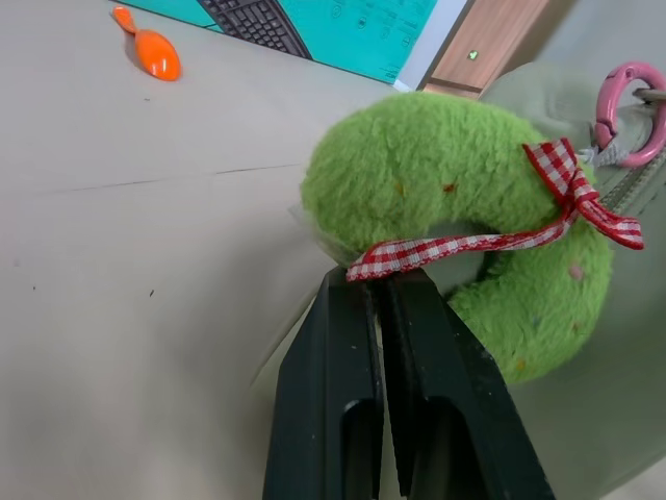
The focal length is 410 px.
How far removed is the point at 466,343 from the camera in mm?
67

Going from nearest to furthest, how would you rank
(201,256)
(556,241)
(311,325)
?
(311,325) < (556,241) < (201,256)

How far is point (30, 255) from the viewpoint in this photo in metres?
0.178

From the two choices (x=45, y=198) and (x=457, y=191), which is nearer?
(x=457, y=191)

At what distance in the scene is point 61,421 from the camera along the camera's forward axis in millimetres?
137

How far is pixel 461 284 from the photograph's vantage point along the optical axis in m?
0.103

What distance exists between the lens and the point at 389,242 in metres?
0.088

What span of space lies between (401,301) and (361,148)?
0.034 meters

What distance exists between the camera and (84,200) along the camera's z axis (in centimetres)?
21.6

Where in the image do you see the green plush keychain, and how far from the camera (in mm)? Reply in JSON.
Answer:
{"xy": [458, 209], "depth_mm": 91}

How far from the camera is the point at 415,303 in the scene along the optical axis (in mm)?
74

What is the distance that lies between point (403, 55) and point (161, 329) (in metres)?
0.752

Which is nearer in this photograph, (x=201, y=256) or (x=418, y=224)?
(x=418, y=224)

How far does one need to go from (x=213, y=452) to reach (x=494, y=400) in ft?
0.410

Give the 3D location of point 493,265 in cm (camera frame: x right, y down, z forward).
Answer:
(3.9, 0.3, 10.1)

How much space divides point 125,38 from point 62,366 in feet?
1.215

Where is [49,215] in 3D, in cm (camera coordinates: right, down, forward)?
(-14.0, -1.8, 19.8)

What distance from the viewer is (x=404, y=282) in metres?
0.080
